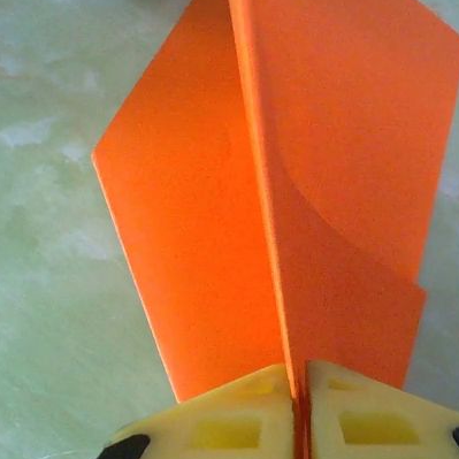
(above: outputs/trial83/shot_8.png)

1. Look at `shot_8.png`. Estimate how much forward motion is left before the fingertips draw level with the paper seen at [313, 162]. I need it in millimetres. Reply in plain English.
Something like 56mm.
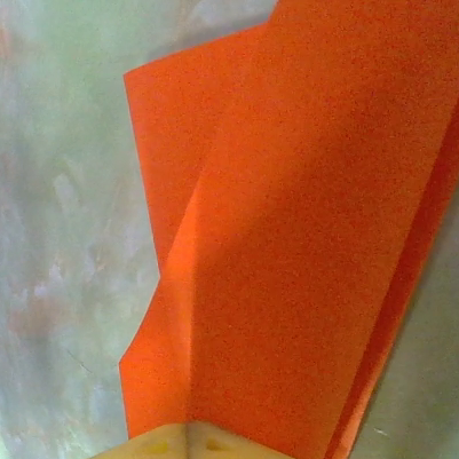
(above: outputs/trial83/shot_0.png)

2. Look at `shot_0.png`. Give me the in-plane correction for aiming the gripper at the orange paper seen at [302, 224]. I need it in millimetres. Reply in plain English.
Translate 20mm right and 47mm up.
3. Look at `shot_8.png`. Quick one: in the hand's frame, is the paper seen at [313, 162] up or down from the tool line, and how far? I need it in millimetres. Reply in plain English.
Move 29mm up.
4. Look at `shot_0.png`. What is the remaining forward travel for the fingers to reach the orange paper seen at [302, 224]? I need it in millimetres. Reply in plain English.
The orange paper seen at [302, 224]: 5mm.
